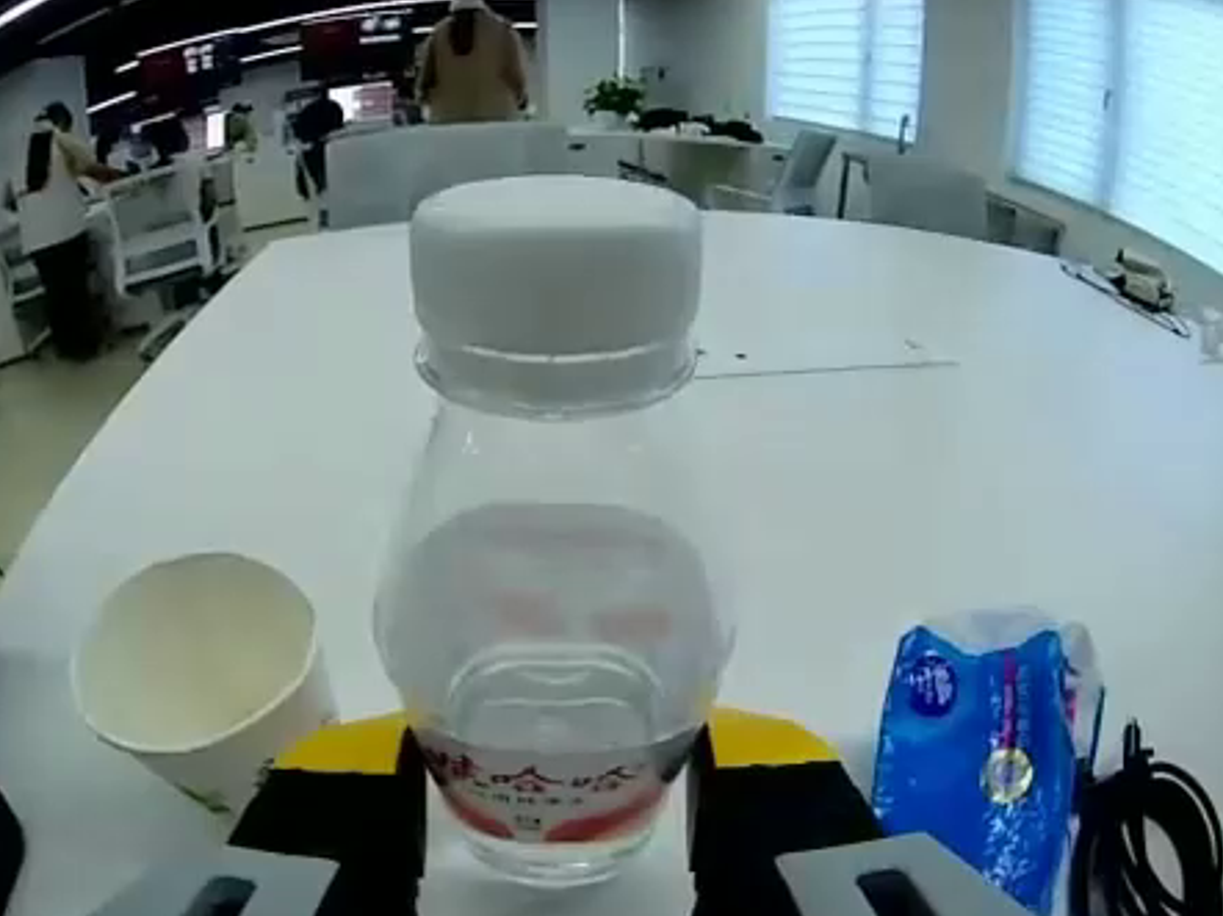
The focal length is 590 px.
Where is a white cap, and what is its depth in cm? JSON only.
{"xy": [557, 278], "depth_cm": 5.2}
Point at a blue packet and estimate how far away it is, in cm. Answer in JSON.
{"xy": [989, 740], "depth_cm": 12.9}
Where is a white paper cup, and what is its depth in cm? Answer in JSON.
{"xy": [206, 673], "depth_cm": 14.3}
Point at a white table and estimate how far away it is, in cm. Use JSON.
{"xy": [983, 438], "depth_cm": 33.6}
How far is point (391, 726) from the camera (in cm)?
9.9
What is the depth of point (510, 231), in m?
0.05
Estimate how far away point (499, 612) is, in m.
0.07
